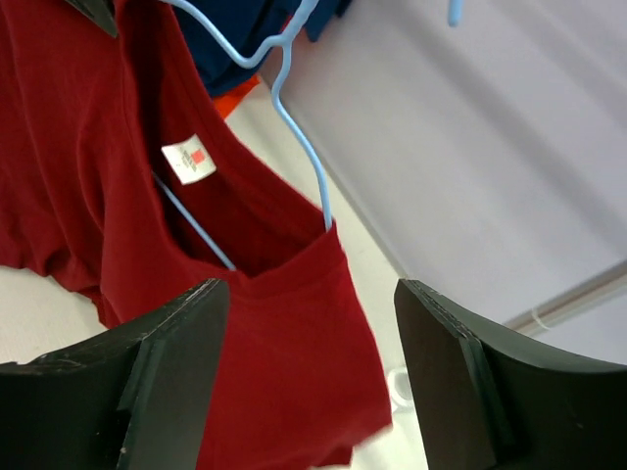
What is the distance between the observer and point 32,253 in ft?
1.301

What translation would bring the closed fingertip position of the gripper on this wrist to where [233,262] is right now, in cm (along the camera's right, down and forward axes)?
(-4.9, -0.2, 9.9)

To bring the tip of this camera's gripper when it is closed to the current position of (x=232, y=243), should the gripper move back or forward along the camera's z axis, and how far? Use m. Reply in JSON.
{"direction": "forward", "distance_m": 0.097}

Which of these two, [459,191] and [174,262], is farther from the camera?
[459,191]

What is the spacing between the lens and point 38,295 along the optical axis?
41.2 centimetres

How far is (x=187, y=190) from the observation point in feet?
0.789

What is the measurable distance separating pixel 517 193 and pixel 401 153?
19.4cm

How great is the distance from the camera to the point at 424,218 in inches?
25.52

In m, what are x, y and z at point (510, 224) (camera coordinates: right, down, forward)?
(0.288, -0.013, 0.550)

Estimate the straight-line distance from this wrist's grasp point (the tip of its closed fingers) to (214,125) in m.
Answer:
0.123

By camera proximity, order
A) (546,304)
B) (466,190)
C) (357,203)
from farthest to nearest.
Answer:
(357,203) > (466,190) > (546,304)

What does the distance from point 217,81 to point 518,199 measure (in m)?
0.525

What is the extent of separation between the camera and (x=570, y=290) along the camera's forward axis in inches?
13.33

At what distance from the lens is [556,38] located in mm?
453

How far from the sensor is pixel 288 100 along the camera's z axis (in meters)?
0.803

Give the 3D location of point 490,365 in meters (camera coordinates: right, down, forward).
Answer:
(0.033, 0.024, 0.070)

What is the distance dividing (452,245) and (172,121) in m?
0.509

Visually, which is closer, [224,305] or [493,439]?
[493,439]

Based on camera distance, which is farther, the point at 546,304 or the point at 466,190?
the point at 466,190

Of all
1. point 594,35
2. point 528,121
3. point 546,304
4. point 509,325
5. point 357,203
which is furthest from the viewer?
point 357,203

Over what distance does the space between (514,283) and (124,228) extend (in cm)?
53.1

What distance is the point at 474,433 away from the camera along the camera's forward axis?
0.252ft

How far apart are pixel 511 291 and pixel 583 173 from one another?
19.4 centimetres

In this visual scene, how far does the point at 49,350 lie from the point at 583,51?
67.0 centimetres

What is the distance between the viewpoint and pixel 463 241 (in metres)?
0.609

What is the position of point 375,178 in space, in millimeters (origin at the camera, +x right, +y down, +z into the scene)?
(119, -99, 698)

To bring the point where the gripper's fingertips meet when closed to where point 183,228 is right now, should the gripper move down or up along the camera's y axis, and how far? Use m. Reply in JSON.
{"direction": "up", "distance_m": 0.024}
